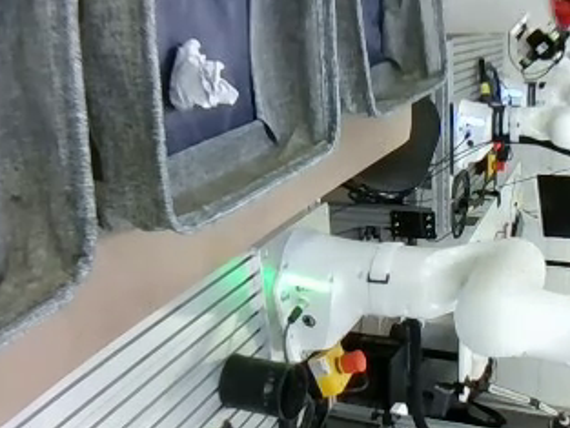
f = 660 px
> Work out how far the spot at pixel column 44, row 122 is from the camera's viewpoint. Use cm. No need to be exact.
35
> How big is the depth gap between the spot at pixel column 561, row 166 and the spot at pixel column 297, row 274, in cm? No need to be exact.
180
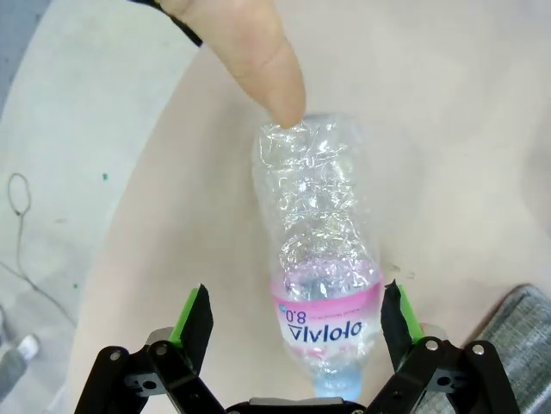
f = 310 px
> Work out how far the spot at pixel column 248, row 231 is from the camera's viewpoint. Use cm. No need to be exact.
18
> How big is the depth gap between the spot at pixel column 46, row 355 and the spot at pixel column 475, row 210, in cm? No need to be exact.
108
